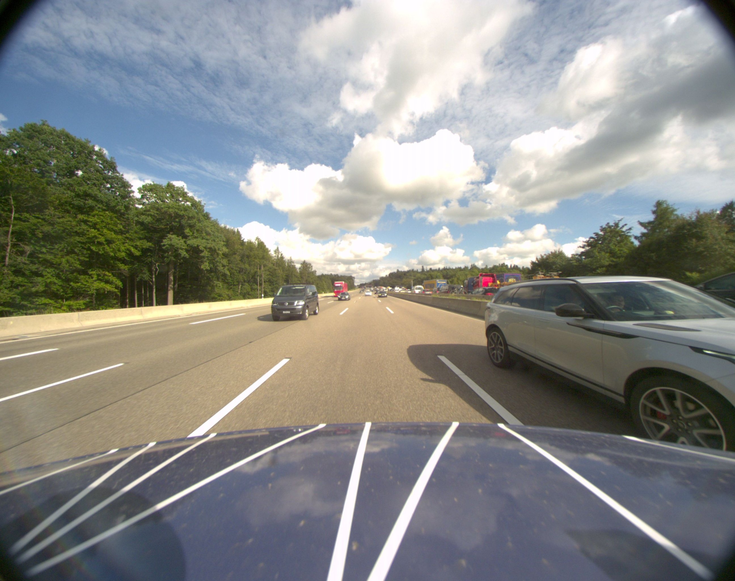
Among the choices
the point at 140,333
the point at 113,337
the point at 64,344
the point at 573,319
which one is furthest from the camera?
the point at 140,333

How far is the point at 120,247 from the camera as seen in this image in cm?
3493

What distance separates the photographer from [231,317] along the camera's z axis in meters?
18.0

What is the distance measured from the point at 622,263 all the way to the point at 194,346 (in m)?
49.6

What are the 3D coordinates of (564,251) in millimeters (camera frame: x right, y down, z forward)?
(39925, -8489, 52810)

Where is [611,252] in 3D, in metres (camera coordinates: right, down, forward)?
(40.18, -6.68, 42.80)

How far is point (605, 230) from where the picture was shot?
41.6m

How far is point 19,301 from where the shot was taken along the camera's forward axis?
27.0 m

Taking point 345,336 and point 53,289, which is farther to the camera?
point 53,289

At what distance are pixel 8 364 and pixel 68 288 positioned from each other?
3814 cm

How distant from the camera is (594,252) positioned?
43086mm

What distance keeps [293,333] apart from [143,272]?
52619 millimetres

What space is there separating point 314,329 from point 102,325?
1211 centimetres

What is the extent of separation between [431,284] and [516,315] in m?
63.8

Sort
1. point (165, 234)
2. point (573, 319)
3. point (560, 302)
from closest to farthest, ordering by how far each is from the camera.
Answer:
point (573, 319) < point (560, 302) < point (165, 234)

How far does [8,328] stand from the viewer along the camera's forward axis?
33.8ft

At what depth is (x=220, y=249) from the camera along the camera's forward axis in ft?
147

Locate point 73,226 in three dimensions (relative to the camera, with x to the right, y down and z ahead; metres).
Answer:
(-35.26, -8.00, 30.75)

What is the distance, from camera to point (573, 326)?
12.7 feet

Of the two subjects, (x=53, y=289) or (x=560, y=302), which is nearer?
(x=560, y=302)

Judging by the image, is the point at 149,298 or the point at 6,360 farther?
the point at 149,298

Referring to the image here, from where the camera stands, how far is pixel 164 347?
849 centimetres

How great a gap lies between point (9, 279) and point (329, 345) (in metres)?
40.6
